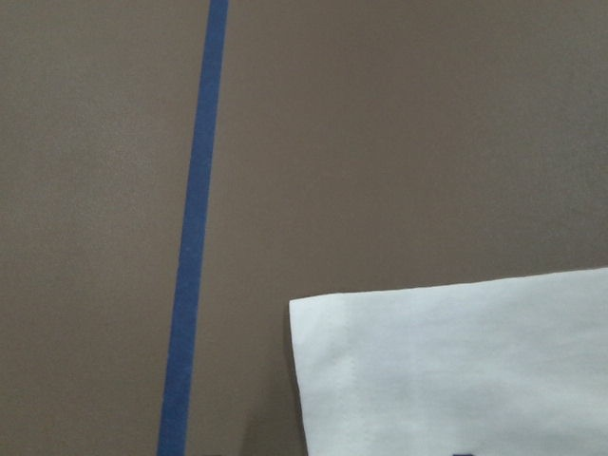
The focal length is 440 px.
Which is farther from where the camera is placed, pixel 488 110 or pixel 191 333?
pixel 488 110

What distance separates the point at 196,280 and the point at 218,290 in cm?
1.1

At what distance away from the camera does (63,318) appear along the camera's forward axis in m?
0.177

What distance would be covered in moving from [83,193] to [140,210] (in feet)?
0.095

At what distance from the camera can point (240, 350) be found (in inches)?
6.63

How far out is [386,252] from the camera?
0.586ft

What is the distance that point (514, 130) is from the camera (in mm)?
195

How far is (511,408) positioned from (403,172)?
0.099 metres

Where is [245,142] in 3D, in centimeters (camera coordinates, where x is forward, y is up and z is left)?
(20.1, 4.0, 2.7)

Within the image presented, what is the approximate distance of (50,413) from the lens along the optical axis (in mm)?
164

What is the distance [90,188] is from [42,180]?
0.080 feet

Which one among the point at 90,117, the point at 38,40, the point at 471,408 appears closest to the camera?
the point at 471,408

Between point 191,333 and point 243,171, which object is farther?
point 243,171

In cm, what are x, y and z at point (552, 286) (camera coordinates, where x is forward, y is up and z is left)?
(16.9, -2.1, -9.5)

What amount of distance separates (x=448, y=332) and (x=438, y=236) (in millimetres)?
38

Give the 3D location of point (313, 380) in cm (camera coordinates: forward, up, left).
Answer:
(16.2, -5.5, -0.3)

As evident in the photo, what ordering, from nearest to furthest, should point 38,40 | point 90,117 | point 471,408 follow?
1. point 471,408
2. point 90,117
3. point 38,40

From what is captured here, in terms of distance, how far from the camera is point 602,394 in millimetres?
154

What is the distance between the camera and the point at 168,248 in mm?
185

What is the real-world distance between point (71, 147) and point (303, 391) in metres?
0.153

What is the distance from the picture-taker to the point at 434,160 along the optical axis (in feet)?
0.629

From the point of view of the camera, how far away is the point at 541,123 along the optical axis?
7.68 inches

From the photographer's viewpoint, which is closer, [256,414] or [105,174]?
[256,414]
